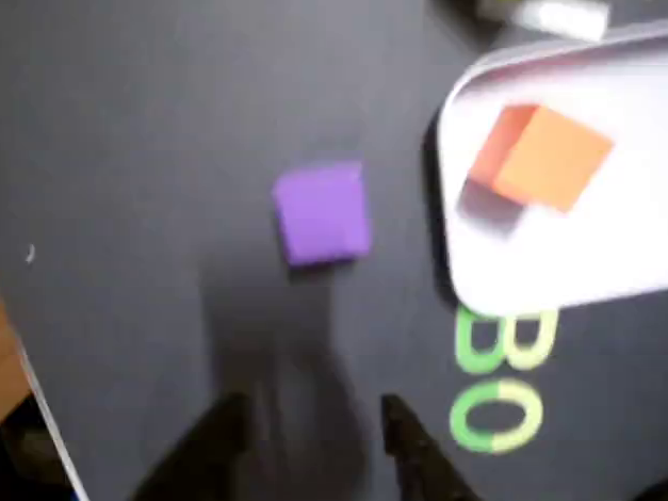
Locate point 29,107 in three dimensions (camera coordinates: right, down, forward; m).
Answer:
(-0.117, -0.055, 0.141)

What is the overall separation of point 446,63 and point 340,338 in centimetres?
11.9

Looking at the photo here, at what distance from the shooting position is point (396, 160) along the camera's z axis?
0.146 metres

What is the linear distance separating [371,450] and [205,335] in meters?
0.103

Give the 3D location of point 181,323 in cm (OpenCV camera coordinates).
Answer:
(-6.9, 3.3, 16.8)

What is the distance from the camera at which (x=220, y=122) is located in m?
0.144

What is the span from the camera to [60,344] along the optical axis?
0.170 m

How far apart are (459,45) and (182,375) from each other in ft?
0.596

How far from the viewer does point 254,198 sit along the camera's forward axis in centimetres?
15.2

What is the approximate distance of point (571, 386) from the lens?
0.571 feet

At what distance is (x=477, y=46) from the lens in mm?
133

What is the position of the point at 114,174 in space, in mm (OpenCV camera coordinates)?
(-88, -31, 149)

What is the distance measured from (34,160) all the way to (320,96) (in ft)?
0.381

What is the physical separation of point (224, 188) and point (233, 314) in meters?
0.056

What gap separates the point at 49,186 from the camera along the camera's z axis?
15.0cm

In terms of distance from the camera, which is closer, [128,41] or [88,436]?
[128,41]

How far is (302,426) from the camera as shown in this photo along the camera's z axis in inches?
7.27

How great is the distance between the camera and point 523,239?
152 millimetres

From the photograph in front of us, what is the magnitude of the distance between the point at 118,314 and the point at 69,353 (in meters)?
0.033
